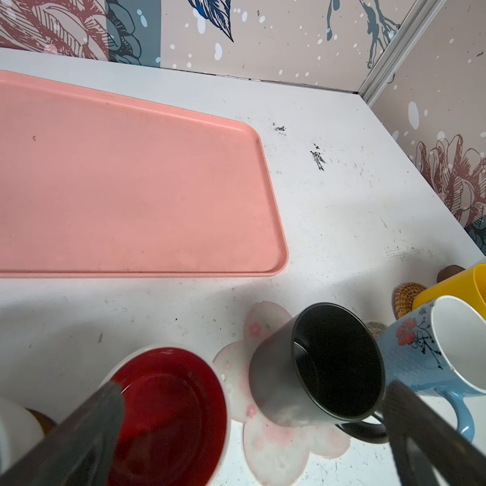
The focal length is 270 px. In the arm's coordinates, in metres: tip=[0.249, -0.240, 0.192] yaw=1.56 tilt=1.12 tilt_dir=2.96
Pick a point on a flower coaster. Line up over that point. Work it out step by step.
Flower coaster: pixel (276, 450)
Spot straight below the gripper: (177, 427)
Error right in the picture ≈ 0.092 m
Error up in the picture ≈ -0.015 m
Picture right, in the arm's axes = (cos(yaw), sin(yaw)) = (cos(1.56), sin(1.56)) = (0.011, 1.000)
Picture up, in the arm's axes = (-sin(yaw), cos(yaw)) = (-1.000, 0.011)
Move = error right · picture right + error up · picture up = 0.092 · (0.011, 1.000) + (-0.015) · (-1.000, 0.011) = (0.016, 0.092) m
Goal = tip + move = (0.249, -0.240) + (0.016, 0.092) = (0.265, -0.148) m
Distance to move = √(0.016² + 0.092²) = 0.093 m
Lined up before moving (within 0.02 m)? 0.093 ≥ 0.02, so no
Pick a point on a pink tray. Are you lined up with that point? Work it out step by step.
Pink tray: pixel (75, 181)
Spot straight below the gripper: (177, 427)
Error right in the picture ≈ -0.148 m
Error up in the picture ≈ 0.221 m
Picture right, in the arm's axes = (cos(yaw), sin(yaw)) = (cos(1.56), sin(1.56)) = (0.011, 1.000)
Picture up, in the arm's axes = (-sin(yaw), cos(yaw)) = (-1.000, 0.011)
Move = error right · picture right + error up · picture up = -0.148 · (0.011, 1.000) + 0.221 · (-1.000, 0.011) = (-0.223, -0.146) m
Goal = tip + move = (0.249, -0.240) + (-0.223, -0.146) = (0.026, -0.386) m
Distance to move = √((-0.223)² + (-0.146)²) = 0.267 m
Lined up (within 0.02 m)? 0.267 ≥ 0.02, so no
